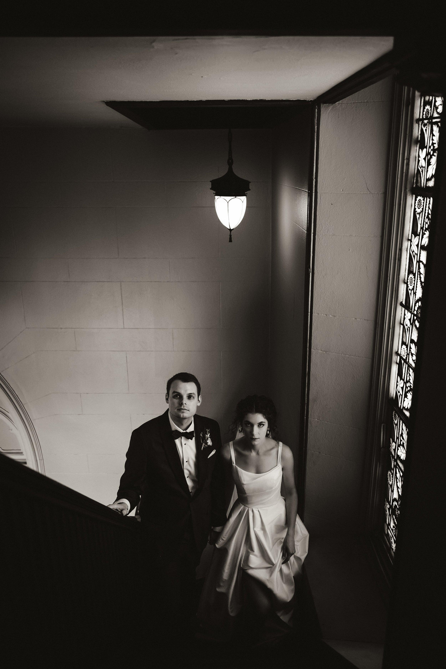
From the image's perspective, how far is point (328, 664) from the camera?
7.91 feet

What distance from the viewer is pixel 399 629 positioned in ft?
4.67

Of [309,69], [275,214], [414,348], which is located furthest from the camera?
[275,214]

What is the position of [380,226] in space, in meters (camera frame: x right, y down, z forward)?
(0.88, -0.61, 2.57)

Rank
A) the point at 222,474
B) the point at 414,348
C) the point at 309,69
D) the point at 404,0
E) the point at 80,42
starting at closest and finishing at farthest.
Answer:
the point at 404,0 → the point at 80,42 → the point at 309,69 → the point at 414,348 → the point at 222,474

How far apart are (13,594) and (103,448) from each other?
3740 millimetres

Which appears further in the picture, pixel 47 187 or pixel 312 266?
pixel 47 187

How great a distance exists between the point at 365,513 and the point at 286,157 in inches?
102

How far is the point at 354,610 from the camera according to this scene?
2607 mm

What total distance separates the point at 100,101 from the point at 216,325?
2.24 metres

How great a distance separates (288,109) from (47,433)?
3.77 meters

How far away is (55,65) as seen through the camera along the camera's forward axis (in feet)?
5.81

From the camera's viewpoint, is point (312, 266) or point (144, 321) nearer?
point (312, 266)

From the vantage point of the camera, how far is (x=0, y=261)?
4301 millimetres

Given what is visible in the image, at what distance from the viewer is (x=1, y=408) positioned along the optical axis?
15.6 feet

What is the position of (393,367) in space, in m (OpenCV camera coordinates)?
(0.98, 0.19, 2.64)

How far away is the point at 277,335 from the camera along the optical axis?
4.12 metres

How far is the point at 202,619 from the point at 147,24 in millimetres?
2991

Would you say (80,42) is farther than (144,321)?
No

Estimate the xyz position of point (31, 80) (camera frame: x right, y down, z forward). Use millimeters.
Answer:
(-869, -1151, 2082)

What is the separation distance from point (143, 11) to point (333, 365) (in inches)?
85.6

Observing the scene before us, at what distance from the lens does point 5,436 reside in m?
4.84

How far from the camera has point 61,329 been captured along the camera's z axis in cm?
446
